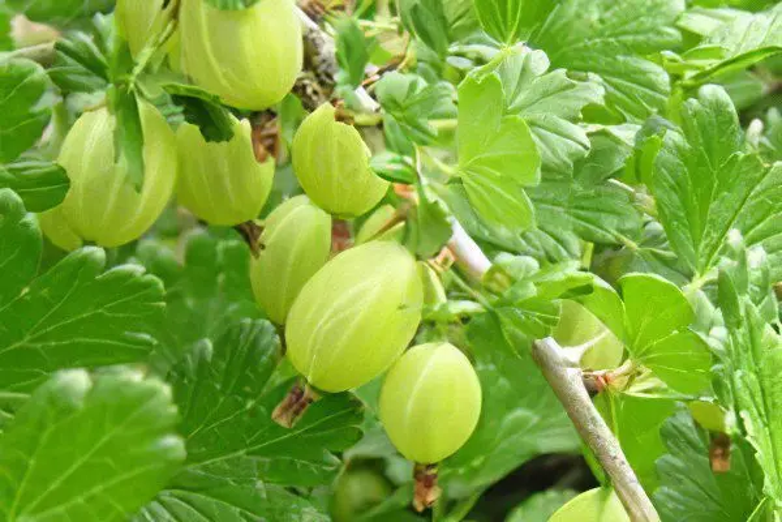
- Tell me the distance from the viewpoint to the surface at (551, 356). In m, please. Format: JSON
- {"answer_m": 0.251}
- Give the depth of the ripe yellow-green gooseberry at (355, 316) relative to the camera. In m, please. Format: JSON
- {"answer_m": 0.241}
- In this image, is the surface at (246, 157) over 0.6 m away from the camera? Format: JSON
- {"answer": false}
- From this vantage point, how far off is the green leaf at (249, 435)? In m, please. Format: JSON
- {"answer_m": 0.271}
- Range to the surface at (108, 277)? In m, please. Format: JSON
- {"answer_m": 0.250}
